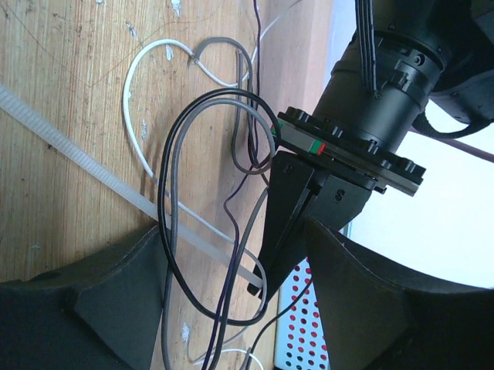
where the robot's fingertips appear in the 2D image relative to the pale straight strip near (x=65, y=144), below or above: below
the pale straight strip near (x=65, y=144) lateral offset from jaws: left 2.1 in
